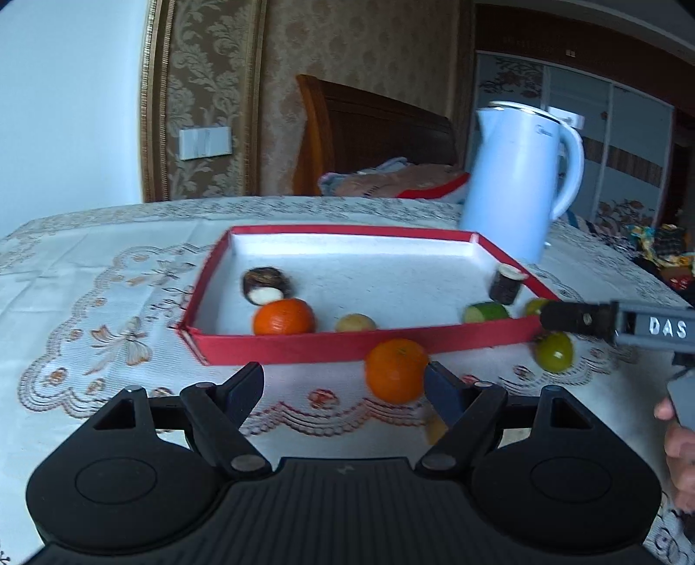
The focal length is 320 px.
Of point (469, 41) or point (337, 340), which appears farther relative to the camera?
point (469, 41)

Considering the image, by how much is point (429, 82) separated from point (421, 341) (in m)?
2.41

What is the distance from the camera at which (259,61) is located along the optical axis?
85.5 centimetres

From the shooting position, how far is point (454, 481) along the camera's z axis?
2.11 inches

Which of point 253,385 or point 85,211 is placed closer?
point 253,385

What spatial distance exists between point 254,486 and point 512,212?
46.4cm

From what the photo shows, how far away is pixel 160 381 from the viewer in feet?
0.61

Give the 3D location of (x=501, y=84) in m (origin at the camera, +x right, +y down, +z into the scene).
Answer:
(1.743, -2.265, 2.766)

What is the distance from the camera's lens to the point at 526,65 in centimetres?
249.8

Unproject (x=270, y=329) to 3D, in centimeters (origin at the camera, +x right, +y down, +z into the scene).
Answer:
(-4.6, 2.5, 20.2)

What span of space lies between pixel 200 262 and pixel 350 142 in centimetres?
113.4

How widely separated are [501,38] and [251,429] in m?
4.07

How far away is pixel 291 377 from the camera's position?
0.681 feet

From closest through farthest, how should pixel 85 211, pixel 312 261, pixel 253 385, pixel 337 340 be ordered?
1. pixel 253 385
2. pixel 337 340
3. pixel 312 261
4. pixel 85 211

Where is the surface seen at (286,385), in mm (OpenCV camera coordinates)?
(-37, 62, 201)

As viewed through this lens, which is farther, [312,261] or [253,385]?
[312,261]

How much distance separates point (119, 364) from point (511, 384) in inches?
11.37

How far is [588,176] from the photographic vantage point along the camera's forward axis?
8.365ft

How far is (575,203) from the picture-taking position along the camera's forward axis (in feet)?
9.00

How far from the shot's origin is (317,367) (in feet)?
0.71

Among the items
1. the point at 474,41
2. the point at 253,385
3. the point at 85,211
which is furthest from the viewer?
the point at 474,41

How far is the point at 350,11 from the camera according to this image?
3.666 ft

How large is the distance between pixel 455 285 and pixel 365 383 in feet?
0.61
